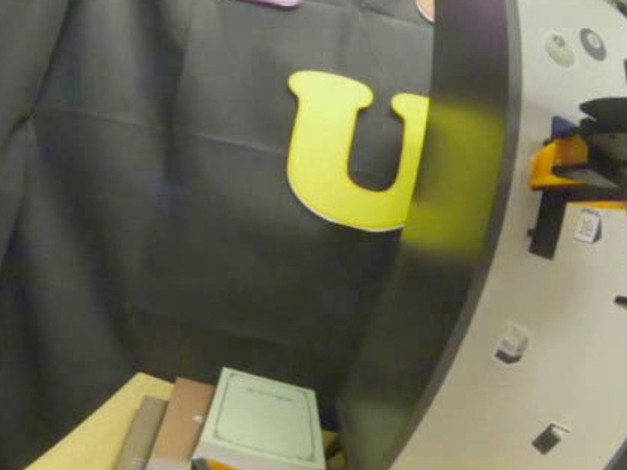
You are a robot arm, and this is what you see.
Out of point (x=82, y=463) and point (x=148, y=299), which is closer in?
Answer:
point (x=82, y=463)
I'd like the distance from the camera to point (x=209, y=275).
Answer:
931 mm
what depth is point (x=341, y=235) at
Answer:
962 mm
